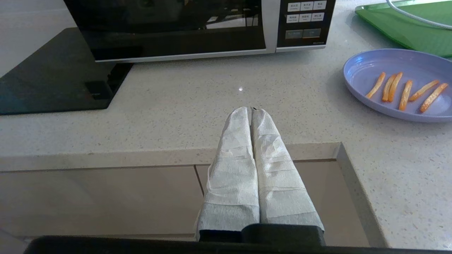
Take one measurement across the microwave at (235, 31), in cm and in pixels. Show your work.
Actual span ≈ 48.4 cm
Edges: (80, 31), (328, 31)
Apparent span = 328 - 80 = 248 px
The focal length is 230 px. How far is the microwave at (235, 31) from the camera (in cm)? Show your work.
Depth = focal length · actual span / apparent span = 230 · 48.4 / 248 = 44.9 cm
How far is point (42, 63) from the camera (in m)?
0.54
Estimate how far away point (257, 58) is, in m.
0.49
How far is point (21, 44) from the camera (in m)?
0.63
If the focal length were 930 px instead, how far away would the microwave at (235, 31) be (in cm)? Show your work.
Depth = focal length · actual span / apparent span = 930 · 48.4 / 248 = 181.5 cm
